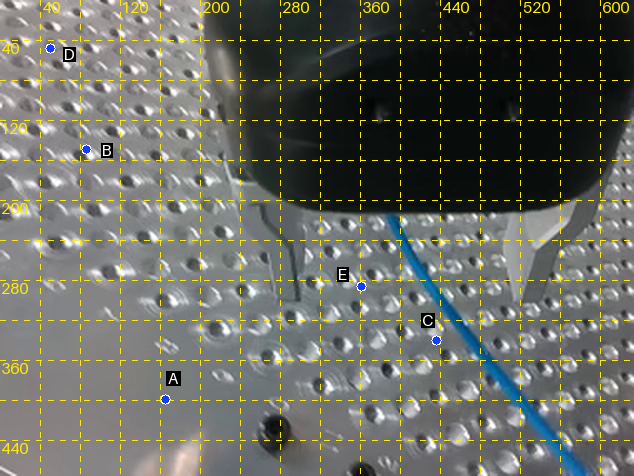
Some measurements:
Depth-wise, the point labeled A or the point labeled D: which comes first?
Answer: point labeled A
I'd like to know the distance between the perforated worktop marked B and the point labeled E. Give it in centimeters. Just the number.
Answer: 12
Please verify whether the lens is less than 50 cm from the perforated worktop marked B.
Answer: yes
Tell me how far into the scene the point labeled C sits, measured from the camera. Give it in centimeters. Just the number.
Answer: 23
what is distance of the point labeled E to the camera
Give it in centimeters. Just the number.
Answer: 24
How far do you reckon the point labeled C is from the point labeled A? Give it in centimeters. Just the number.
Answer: 11
